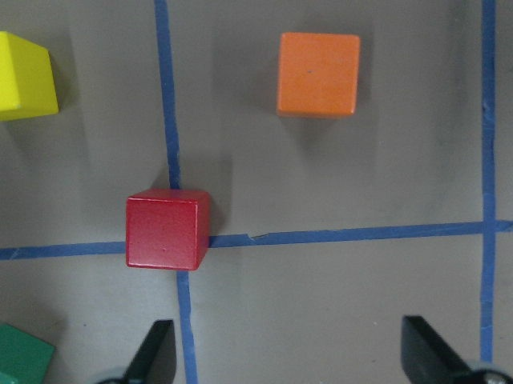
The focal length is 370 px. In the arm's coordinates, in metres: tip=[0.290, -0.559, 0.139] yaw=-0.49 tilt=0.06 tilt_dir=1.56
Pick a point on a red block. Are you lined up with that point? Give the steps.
Red block: at (168, 227)
Where the gripper would land: (278, 253)
Gap right in the picture ~ -0.074 m
Gap up in the picture ~ 0.031 m
Picture right, in the arm's axes = (cos(yaw), sin(yaw)) = (cos(-0.49), sin(-0.49)) = (0.882, -0.471)
Picture up, in the arm's axes = (-sin(yaw), cos(yaw)) = (0.471, 0.882)
Move = gap right * picture right + gap up * picture up = -0.074 * (0.882, -0.471) + 0.031 * (0.471, 0.882) = (-0.051, 0.062) m
Goal = tip + move = (0.290, -0.559) + (-0.051, 0.062) = (0.239, -0.497) m
Length of the move = sqrt((-0.051)**2 + 0.062**2) = 0.080 m
Lined up (within 0.02 m)? 0.080 >= 0.02, so no
